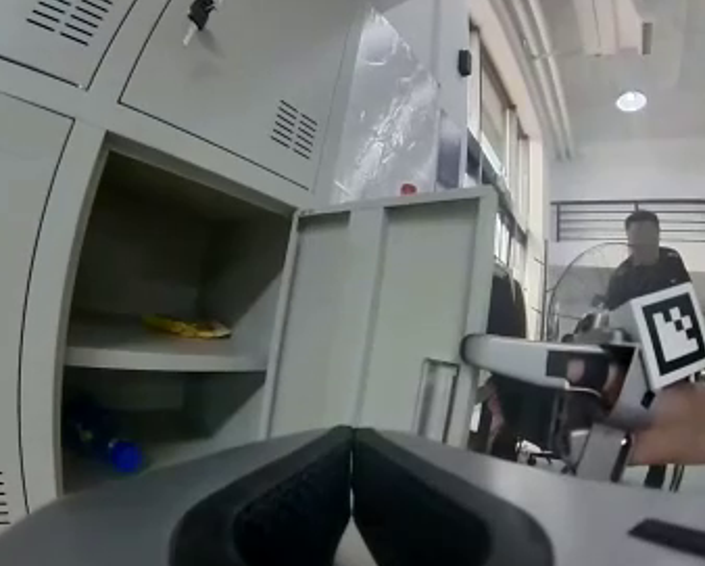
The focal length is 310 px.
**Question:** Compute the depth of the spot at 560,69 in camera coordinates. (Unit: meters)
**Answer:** 3.83 meters

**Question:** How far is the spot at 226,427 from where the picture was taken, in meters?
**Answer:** 0.53 meters

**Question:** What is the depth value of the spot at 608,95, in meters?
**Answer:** 3.88 meters

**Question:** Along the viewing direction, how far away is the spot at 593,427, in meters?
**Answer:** 0.18 meters

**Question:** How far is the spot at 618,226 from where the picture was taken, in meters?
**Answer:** 4.65 meters

